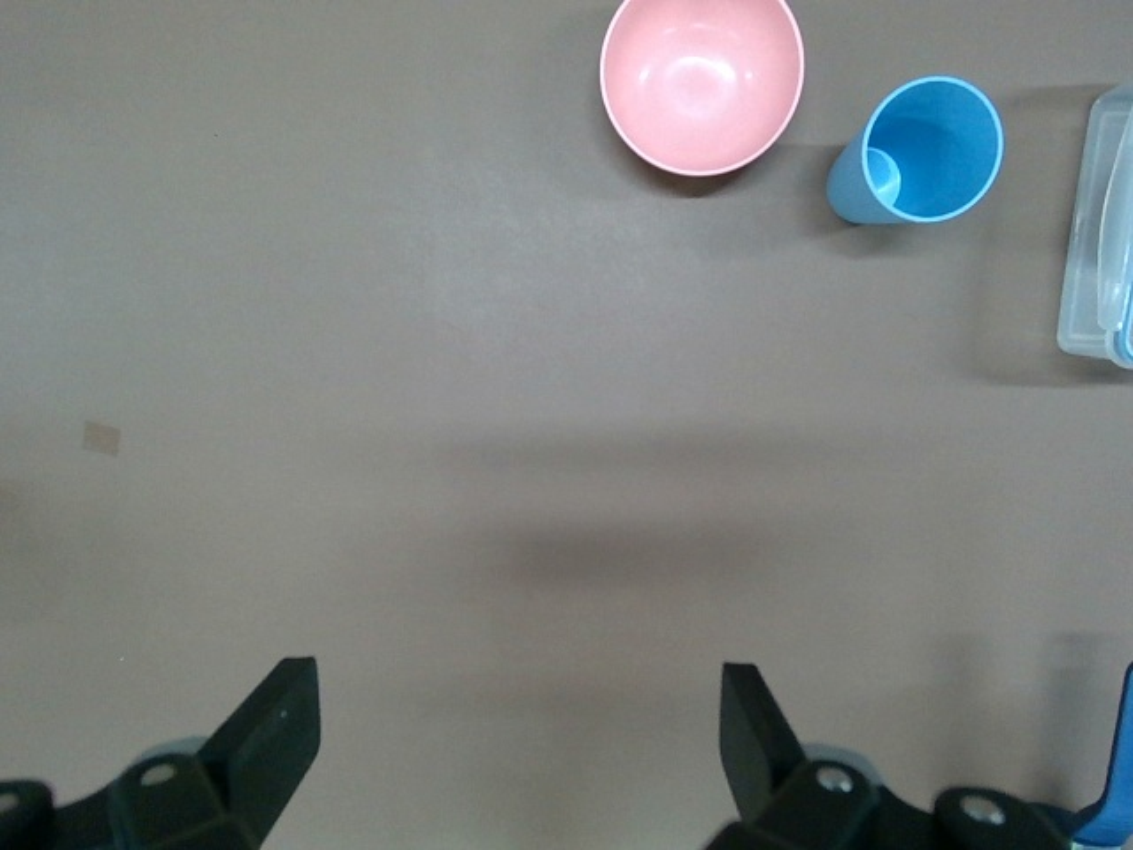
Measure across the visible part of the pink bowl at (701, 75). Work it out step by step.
Physical size ≈ 13.3 cm
Edges: (602, 88), (801, 88)
Size in the image = 801 − 602 = 199 px
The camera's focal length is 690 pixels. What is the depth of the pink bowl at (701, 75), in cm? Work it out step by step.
Depth = focal length × physical size / size in the image = 690 × 13.3 / 199 = 46.1 cm
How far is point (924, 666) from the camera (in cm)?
56.6
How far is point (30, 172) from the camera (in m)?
0.526
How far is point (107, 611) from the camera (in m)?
0.580
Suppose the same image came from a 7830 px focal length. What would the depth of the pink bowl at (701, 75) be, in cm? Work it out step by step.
Depth = focal length × physical size / size in the image = 7830 × 13.3 / 199 = 523.3 cm
